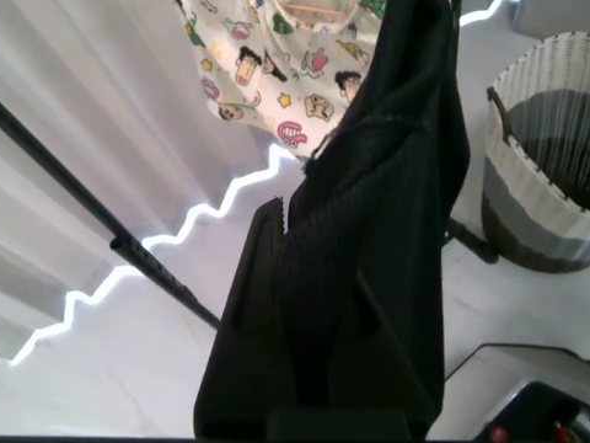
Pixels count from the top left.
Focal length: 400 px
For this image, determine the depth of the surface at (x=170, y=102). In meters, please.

1.125 m, roughly.

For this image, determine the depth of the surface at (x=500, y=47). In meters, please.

1.691 m, roughly.

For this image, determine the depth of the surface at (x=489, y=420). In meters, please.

0.806 m, roughly.

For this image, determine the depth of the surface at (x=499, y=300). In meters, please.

1.181 m, roughly.

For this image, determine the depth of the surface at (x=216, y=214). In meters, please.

1.543 m, roughly.

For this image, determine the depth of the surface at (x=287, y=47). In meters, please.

0.604 m, roughly.

